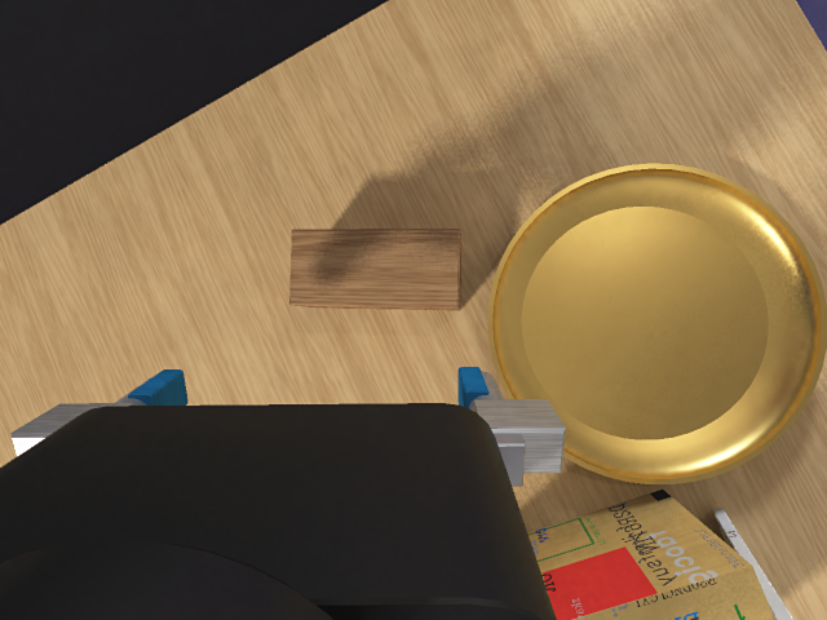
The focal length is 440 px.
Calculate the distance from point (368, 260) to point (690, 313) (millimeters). 173 mm.
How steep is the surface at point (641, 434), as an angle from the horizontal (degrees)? 2 deg.
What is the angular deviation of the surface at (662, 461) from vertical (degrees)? 60 deg.
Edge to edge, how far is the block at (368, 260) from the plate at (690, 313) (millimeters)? 15 mm.
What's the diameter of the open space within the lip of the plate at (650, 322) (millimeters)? 159 mm.
